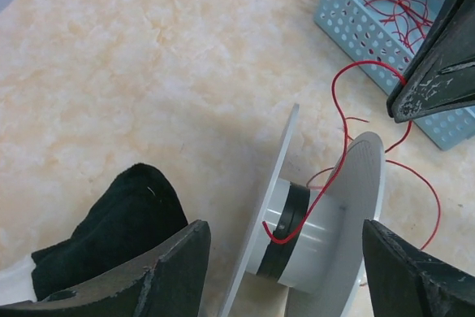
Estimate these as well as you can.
1. Would you be wrong to say the spool at <314, 265> is in neither the centre nor the left of the picture?
no
2. Is the spool at <314, 265> closer to the image's left edge than to its right edge?
no
